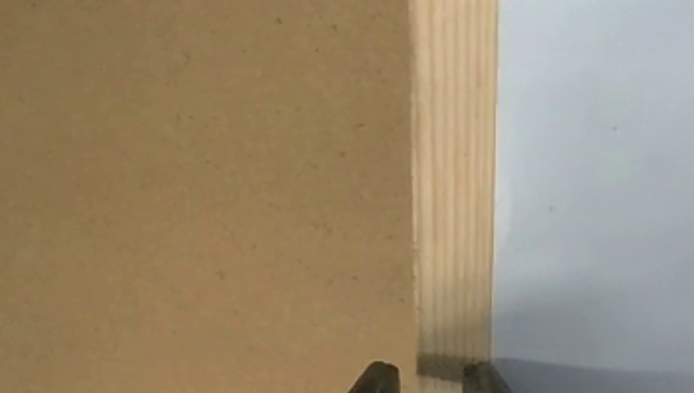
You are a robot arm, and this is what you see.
Is it the spot at (633, 225) or the spot at (231, 358) that's closer to the camera?
the spot at (633, 225)
Which has the lower depth value, the spot at (262, 288) or the spot at (72, 336)?
the spot at (262, 288)
Distance of the spot at (84, 8) from the lens, in inches? No need to be exact.
7 in
The spot at (123, 205) is how far from the camera, in inches? No need to be exact.
8 in
Has the spot at (250, 382) got more than 5 in of space between it and the camera? (Y/N)
Y
Between the spot at (262, 288) and the spot at (231, 358), how far is it, in inches? No need to be exact.
1 in
